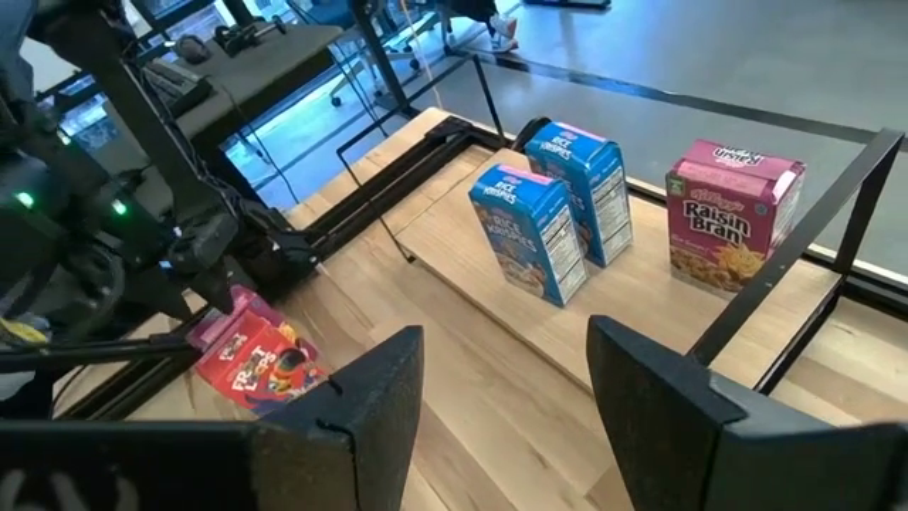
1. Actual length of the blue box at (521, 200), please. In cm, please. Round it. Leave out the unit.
14
